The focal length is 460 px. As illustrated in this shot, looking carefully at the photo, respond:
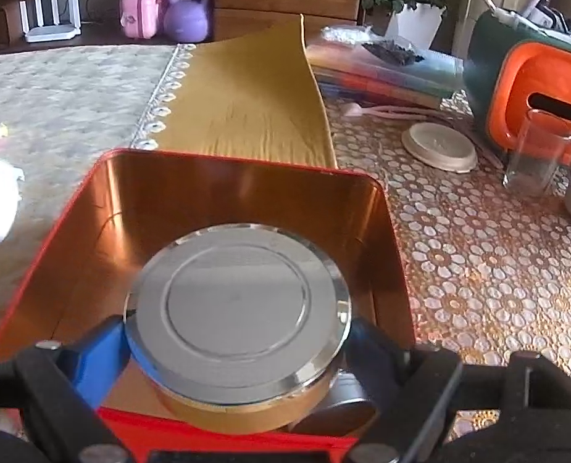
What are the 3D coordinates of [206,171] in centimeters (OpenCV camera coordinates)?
(-5.1, -3.9, 29.1)

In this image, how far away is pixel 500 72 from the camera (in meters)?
0.399

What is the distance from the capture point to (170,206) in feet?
1.023

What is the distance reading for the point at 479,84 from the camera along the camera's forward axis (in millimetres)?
457

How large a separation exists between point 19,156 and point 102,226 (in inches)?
6.78

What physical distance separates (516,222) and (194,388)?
1.188ft

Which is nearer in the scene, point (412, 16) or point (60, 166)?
point (60, 166)

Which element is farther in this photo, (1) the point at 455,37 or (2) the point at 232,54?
(1) the point at 455,37

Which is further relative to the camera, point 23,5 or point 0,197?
point 23,5

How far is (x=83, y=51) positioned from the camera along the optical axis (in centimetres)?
59.1

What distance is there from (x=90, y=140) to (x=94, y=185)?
0.551ft

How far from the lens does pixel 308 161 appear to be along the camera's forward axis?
16.18 inches

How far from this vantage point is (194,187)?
0.985ft

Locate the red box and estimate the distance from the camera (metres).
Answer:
(245, 192), 0.302 metres

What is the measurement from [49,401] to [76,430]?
1.1 cm

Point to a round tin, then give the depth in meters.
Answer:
(239,309), 0.128 meters

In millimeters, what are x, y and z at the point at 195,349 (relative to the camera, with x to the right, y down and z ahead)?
(-24, 32, 119)

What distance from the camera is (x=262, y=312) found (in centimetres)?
12.7

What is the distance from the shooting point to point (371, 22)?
148.4 centimetres
